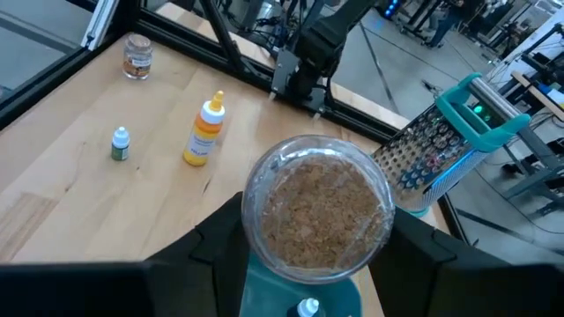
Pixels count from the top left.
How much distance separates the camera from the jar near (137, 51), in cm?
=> Approx. 43.3 cm
